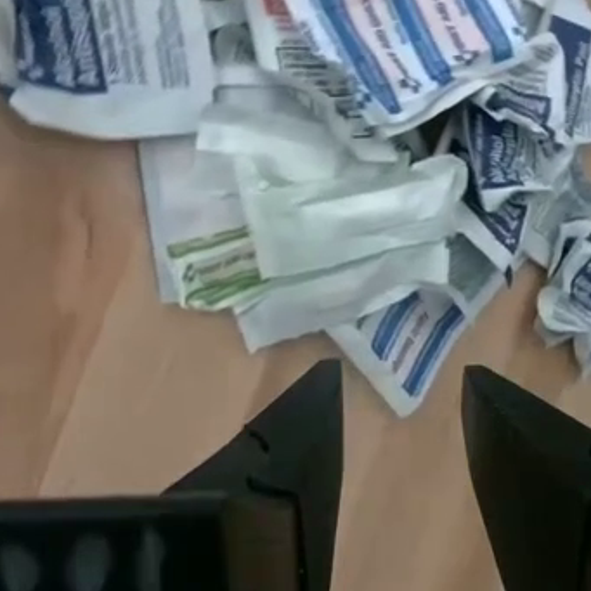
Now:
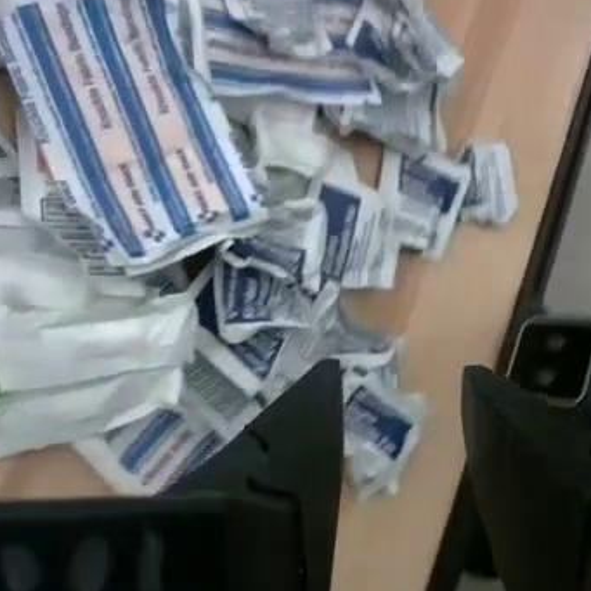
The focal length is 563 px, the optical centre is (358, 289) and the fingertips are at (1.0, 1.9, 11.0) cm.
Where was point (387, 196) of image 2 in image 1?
out of view
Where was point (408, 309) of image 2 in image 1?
out of view
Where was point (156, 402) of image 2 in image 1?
[412, 283]
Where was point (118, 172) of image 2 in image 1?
[360, 7]
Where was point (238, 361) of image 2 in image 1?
[490, 233]
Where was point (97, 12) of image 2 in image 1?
out of view
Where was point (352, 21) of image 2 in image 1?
out of view
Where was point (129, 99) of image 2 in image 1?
out of view
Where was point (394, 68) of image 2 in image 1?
out of view
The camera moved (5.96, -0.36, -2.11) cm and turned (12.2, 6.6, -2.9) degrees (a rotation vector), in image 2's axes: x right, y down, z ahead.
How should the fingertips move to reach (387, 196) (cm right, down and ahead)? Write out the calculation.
Match in image 1: out of view, so can't triangulate
Depth by eye ≈ 24.8 cm
Right of the camera = (x - centre x) × depth / focal length = (387 - 358) × 24.8 / 563 = 1.3 cm
Down from the camera = (y - centre y) × depth / focal length = (196 - 289) × 24.8 / 563 = -4.1 cm
From the fingertips = (right, down, depth) - fingertips = (1.3, -4.1, 24.8) - (1.0, 1.9, 11.0) = (0.3, -6.0, 13.8) cm
Between the fingers? no
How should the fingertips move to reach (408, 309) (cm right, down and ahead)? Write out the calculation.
Match in image 1: out of view, so can't triangulate
Depth by eye ≈ 26.2 cm
Right of the camera = (x - centre x) × depth / focal length = (408 - 358) × 26.2 / 563 = 2.3 cm
Down from the camera = (y - centre y) × depth / focal length = (309 - 289) × 26.2 / 563 = 0.9 cm
From the fingertips = (right, down, depth) - fingertips = (2.3, 0.9, 26.2) - (1.0, 1.9, 11.0) = (1.3, -1.0, 15.2) cm
Between the fingers? no
